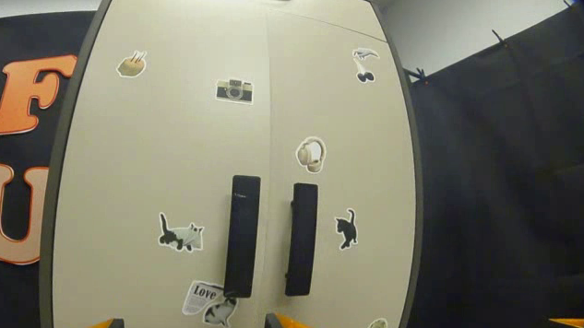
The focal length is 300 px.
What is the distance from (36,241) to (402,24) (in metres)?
2.225

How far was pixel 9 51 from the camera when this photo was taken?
23.18 inches

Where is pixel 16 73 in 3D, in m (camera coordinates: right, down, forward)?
(-0.838, -0.376, 0.594)

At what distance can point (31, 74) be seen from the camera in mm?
623

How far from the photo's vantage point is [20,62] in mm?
608

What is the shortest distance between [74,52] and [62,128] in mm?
736

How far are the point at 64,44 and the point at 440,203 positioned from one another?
4.661 feet

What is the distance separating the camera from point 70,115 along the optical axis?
266mm

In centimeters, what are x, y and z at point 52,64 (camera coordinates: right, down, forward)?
(-72.8, -40.3, 66.6)

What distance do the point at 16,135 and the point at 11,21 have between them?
602mm

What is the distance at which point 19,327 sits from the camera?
44.5 centimetres

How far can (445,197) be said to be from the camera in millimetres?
931

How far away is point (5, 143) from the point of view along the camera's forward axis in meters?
0.539

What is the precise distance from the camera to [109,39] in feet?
1.023

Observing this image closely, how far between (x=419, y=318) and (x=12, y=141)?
144.4 cm

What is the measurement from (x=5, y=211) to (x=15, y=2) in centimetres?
102.4

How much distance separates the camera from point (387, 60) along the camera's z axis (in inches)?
20.11

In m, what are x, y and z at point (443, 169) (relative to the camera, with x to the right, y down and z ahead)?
(0.557, 0.011, 0.966)
